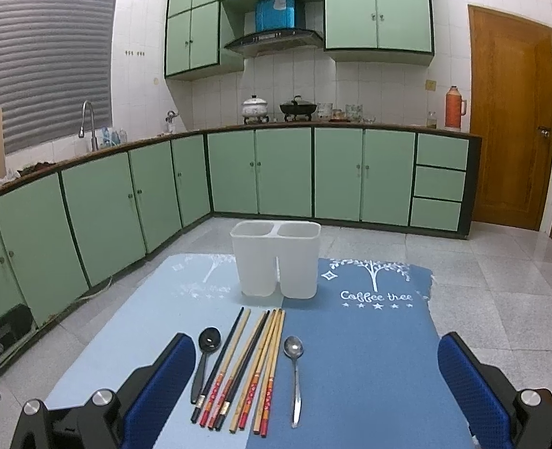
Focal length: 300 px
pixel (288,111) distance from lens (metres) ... 2.28
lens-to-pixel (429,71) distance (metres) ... 1.98
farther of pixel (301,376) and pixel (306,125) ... pixel (306,125)
